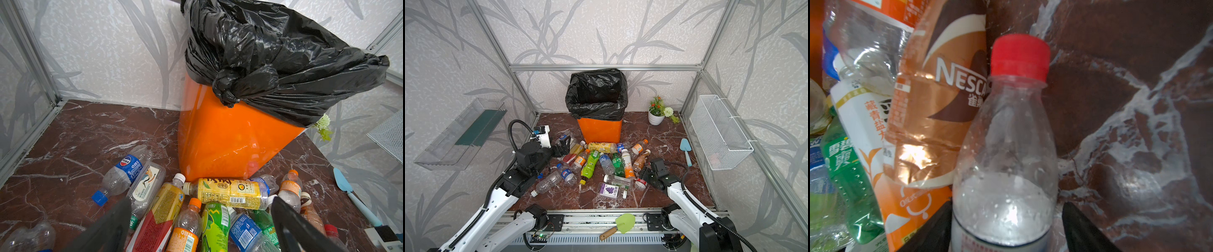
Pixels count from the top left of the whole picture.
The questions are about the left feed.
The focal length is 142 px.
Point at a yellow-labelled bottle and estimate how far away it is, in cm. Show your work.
Position in the image: (229, 191)
Edge pixels: (187, 188), (267, 197)
Apparent size = √((267 − 187)² + (197 − 188)²) = 81 px
Real size ≈ 20.0 cm
Depth = focal length × real size ÷ apparent size = 142 × 20.0 ÷ 81 = 35.1 cm
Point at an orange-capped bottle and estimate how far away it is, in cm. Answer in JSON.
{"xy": [187, 226], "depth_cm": 29.6}
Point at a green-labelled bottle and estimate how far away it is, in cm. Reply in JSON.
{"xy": [214, 226], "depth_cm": 30.4}
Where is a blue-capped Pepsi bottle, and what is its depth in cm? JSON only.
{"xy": [122, 172], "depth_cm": 33.7}
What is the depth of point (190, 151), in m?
0.330
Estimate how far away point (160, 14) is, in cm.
42.3
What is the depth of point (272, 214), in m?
0.093
